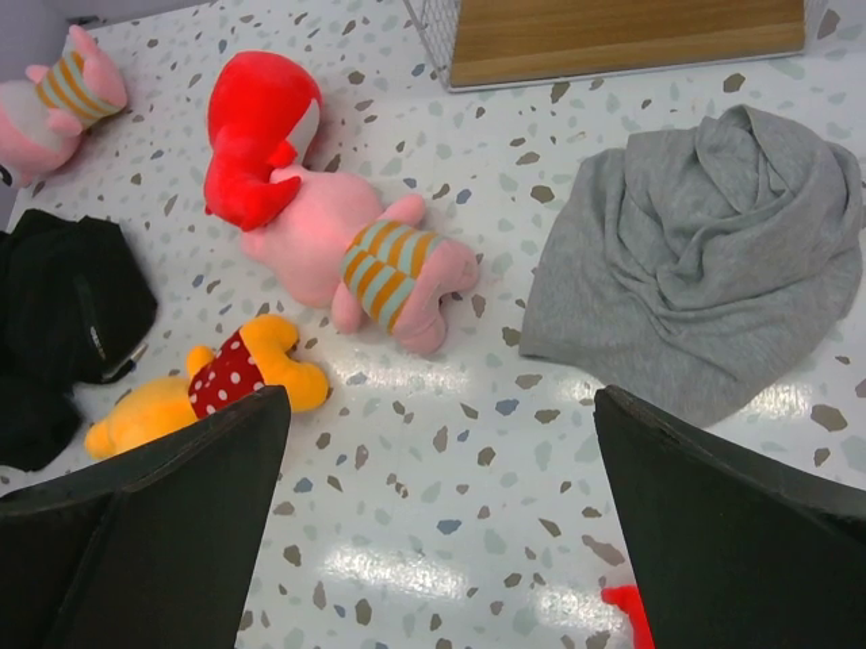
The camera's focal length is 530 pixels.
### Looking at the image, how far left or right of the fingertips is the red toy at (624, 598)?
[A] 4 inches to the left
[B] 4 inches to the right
[B] 4 inches to the right

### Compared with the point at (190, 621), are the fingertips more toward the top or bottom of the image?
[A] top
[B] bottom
[A] top

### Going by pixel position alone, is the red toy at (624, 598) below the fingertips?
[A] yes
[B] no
[A] yes

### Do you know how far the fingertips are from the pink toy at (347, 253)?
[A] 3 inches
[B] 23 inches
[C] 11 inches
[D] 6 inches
[C] 11 inches

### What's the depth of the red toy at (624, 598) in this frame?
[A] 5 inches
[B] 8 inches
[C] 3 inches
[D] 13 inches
[D] 13 inches

